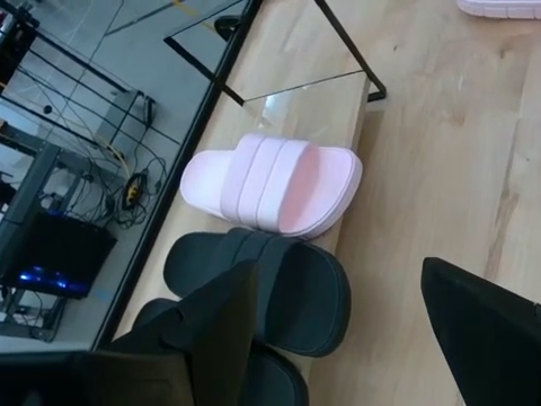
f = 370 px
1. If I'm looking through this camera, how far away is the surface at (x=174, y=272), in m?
approximately 0.416 m
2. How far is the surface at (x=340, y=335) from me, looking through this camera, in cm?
approximately 27.3 cm
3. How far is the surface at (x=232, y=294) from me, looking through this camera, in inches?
approximately 3.2 in
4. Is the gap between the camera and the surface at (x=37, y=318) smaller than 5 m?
yep
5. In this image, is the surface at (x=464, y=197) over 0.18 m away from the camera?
yep
